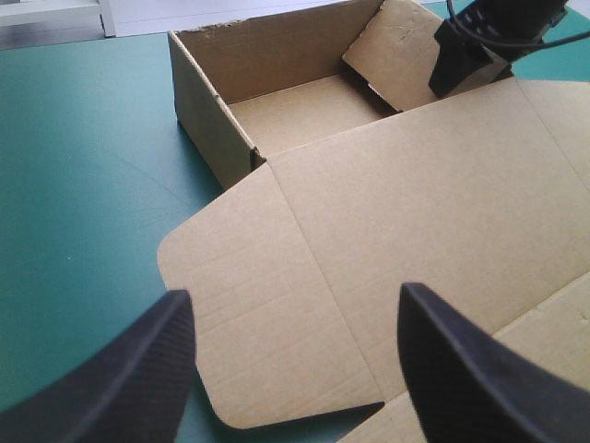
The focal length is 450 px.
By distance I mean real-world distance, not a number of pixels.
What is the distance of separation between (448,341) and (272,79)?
0.474m

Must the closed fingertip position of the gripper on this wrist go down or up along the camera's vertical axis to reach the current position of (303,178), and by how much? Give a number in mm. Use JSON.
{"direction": "up", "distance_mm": 44}

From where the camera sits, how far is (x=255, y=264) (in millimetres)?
258

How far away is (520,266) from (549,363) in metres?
0.061

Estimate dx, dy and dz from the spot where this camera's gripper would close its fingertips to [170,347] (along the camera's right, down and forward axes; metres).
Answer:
(-0.028, 0.001, -0.021)

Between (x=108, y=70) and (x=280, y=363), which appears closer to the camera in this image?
(x=280, y=363)

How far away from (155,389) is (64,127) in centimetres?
44.5

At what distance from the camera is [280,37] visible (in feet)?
1.589

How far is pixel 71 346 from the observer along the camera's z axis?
0.319 metres

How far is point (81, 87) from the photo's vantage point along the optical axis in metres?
0.522

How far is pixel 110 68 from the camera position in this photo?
21.75 inches

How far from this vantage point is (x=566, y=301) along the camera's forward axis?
0.964ft

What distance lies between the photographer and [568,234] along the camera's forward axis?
1.051ft

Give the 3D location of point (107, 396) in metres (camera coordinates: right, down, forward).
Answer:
(-0.029, 0.031, 0.072)

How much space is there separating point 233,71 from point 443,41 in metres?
0.212

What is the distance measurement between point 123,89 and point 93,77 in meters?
0.043

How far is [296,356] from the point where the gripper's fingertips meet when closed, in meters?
0.129

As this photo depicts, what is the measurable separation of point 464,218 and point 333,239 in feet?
0.312

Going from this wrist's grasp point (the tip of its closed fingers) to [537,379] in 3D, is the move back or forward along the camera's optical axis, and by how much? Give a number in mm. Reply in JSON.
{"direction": "back", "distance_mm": 47}

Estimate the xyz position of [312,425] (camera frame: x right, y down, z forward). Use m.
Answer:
(0.013, 0.143, 0.290)

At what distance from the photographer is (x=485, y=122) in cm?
35.2

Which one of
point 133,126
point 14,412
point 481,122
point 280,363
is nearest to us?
point 14,412

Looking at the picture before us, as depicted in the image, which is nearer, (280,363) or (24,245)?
(280,363)

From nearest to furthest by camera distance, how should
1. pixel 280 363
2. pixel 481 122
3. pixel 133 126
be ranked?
pixel 280 363
pixel 481 122
pixel 133 126

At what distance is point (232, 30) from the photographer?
17.65 inches

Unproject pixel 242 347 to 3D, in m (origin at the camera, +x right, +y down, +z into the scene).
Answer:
(-0.025, 0.077, 0.236)
